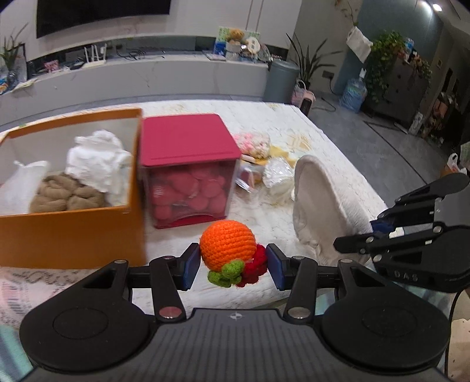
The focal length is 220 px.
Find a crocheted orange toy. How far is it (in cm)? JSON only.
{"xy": [231, 252], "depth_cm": 13.7}
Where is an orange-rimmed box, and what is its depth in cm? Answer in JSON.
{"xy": [85, 239], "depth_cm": 19.1}
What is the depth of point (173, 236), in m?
0.298
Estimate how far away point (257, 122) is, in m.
0.571
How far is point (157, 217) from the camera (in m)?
0.287
